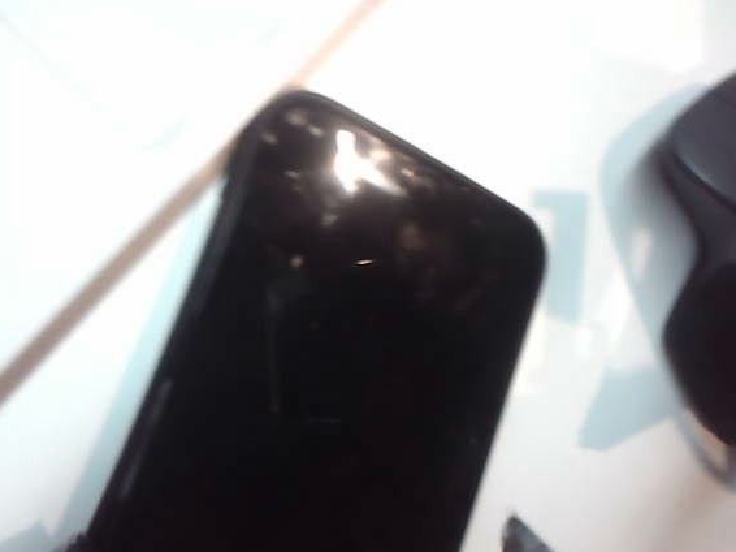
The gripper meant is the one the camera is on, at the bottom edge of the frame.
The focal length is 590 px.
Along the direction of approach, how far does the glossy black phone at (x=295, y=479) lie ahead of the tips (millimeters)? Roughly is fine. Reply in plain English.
30 mm forward.

